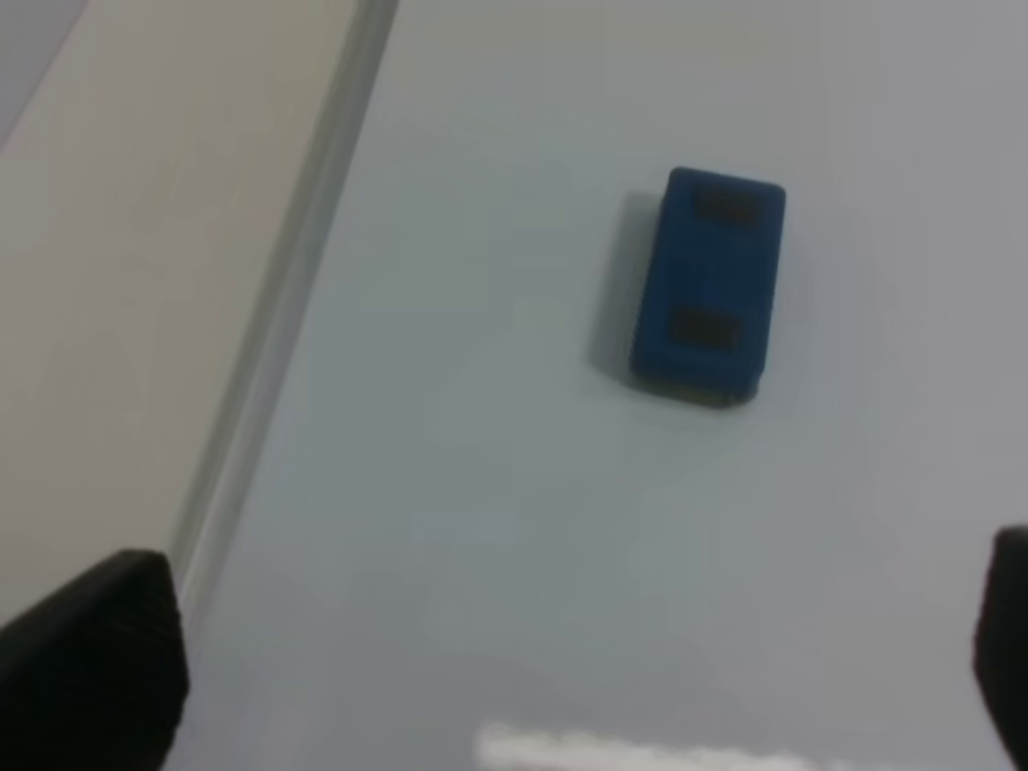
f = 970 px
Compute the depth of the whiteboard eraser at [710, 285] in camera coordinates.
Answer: Looks like 40.3cm.
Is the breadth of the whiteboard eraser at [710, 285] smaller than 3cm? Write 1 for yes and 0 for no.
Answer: 0
